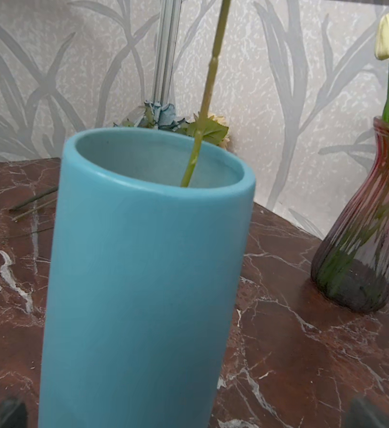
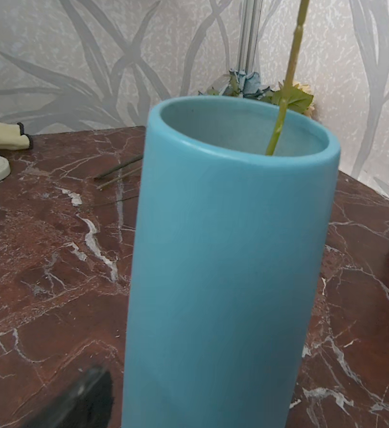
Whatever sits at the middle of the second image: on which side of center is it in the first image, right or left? Left.
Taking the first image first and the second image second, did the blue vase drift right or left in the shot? Right.
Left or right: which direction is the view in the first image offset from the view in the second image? Right.
